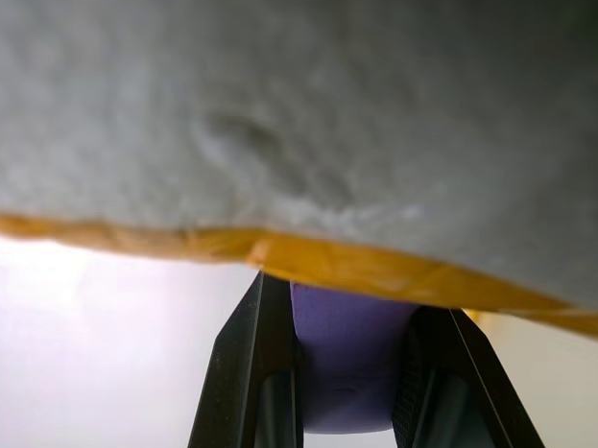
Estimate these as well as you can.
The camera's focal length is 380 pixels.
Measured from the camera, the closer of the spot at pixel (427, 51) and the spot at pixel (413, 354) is the spot at pixel (427, 51).
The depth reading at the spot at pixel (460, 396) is 6.2 centimetres.
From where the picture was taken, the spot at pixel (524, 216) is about 5.2 centimetres away.
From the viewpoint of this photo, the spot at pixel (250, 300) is 6.9 centimetres away.
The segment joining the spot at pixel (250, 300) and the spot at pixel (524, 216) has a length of 4.6 centimetres.
